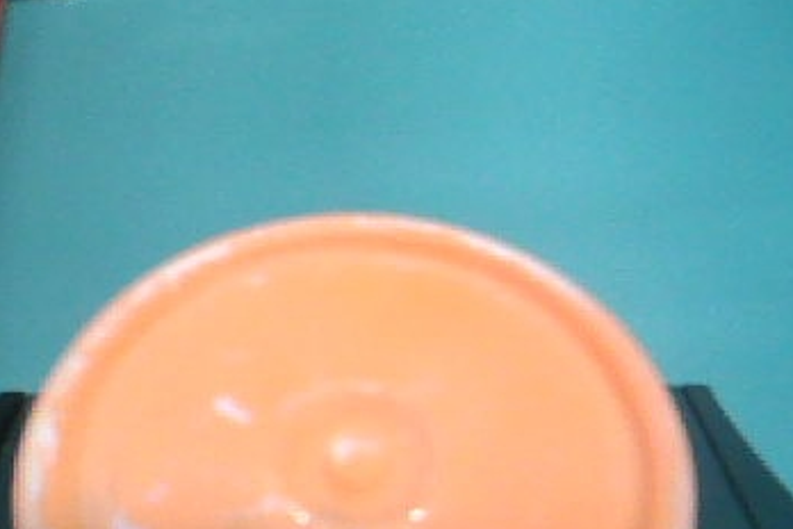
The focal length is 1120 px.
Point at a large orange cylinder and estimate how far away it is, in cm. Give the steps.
Location: (356, 464)
Edge pixels: (17, 476), (693, 476)
Span in pixels = 693 - 17 = 676 px
Real span: about 5.2 cm
Depth = focal length * real span / span in pixels = 1120 * 5.2 / 676 = 8.6 cm
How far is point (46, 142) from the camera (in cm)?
174.7
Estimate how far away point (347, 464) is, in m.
0.088
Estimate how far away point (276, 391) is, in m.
0.092
